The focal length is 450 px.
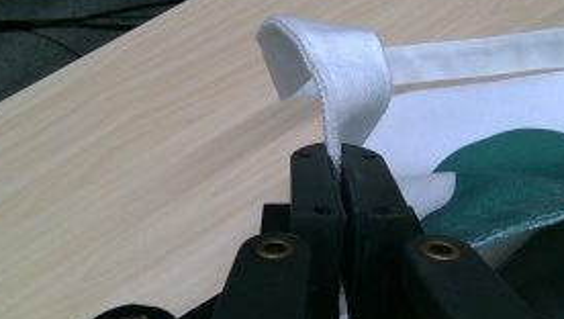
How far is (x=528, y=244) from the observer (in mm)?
200

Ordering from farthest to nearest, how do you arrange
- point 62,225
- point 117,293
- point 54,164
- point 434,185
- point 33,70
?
point 33,70 > point 54,164 > point 62,225 > point 117,293 > point 434,185

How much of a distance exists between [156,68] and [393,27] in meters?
0.19

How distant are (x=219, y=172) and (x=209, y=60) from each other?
10.1 centimetres

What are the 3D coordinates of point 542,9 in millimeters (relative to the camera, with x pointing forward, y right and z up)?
(332, 198, 114)

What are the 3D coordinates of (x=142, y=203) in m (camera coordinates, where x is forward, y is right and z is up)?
(0.310, -0.096, -0.031)

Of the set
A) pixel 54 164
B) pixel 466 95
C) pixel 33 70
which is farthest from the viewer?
pixel 33 70

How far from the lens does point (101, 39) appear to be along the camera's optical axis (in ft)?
4.28

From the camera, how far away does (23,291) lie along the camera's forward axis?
0.965 ft

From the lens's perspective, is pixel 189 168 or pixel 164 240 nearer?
pixel 164 240

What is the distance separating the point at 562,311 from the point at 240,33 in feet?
0.96

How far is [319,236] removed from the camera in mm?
84

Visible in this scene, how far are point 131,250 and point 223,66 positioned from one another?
0.15m

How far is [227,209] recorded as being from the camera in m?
0.30

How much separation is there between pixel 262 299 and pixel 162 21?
1.200ft

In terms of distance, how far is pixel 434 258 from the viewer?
0.07m

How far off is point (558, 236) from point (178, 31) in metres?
0.31

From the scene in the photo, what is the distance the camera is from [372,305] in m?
0.08

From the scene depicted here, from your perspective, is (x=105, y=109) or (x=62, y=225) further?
(x=105, y=109)

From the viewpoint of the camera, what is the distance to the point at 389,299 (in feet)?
0.28

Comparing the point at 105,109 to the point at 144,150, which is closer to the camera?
the point at 144,150

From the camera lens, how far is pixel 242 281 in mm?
68

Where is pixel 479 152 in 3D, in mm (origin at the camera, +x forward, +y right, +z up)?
(222, 101, 4)
